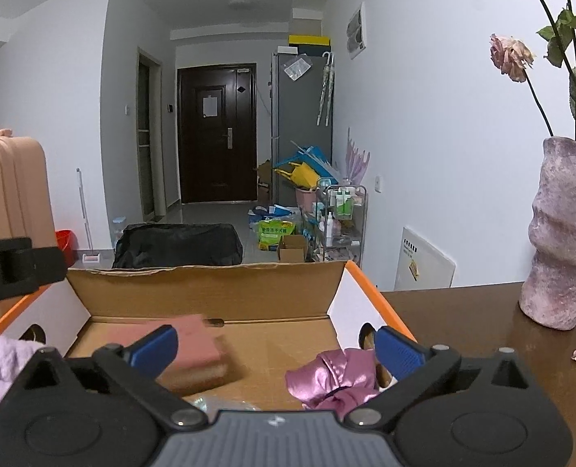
the point at [337, 334] camera range - 1 ft
the point at [499, 340] camera range - 1 ft
the point at [512, 131] camera range - 2 ft
the point at [243, 141] camera range - 14 ft
the point at [312, 220] camera range - 7 ft
the point at [203, 183] camera range - 15 ft
estimated depth of the point at [365, 153] - 6 ft
